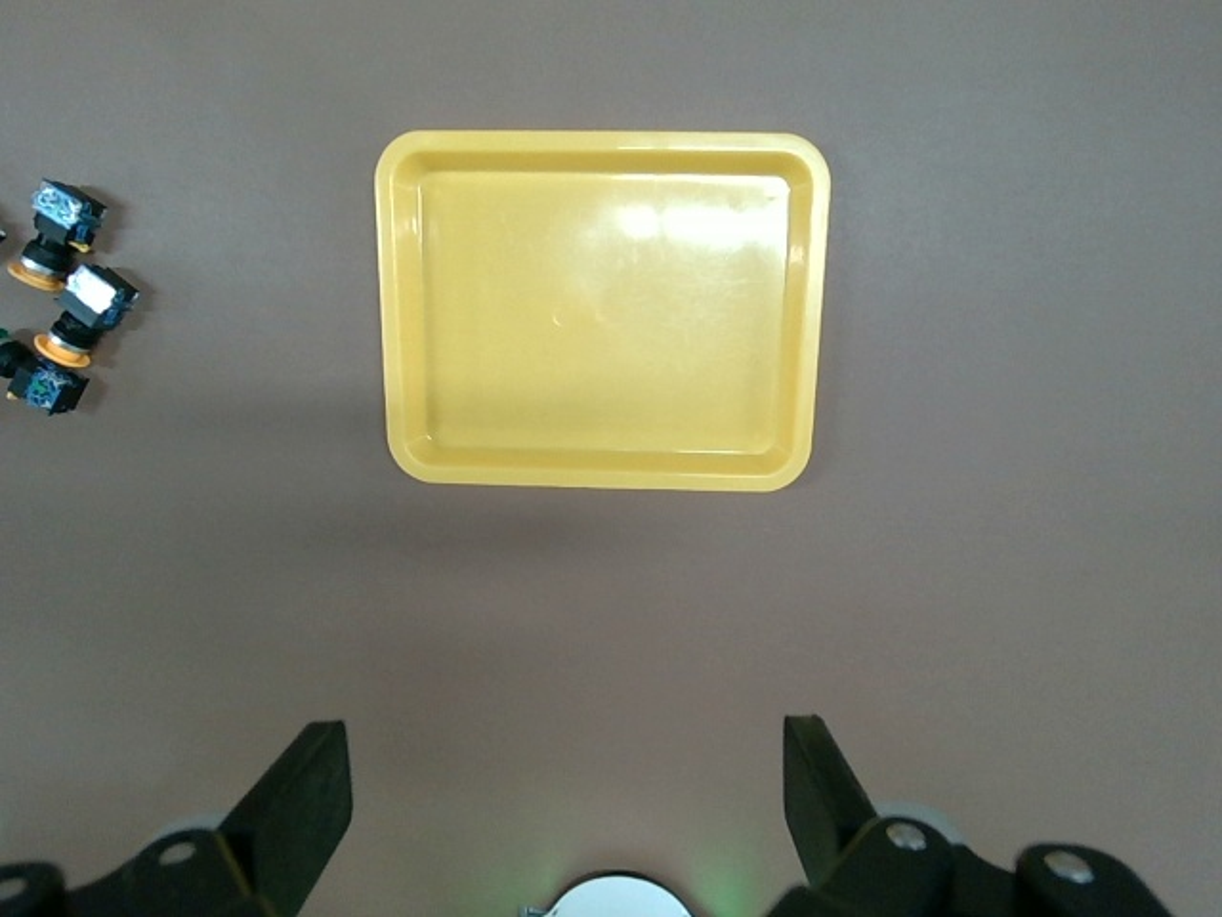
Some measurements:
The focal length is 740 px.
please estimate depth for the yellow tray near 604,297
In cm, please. 57.9 centimeters.
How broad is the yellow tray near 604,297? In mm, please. 331 millimeters.
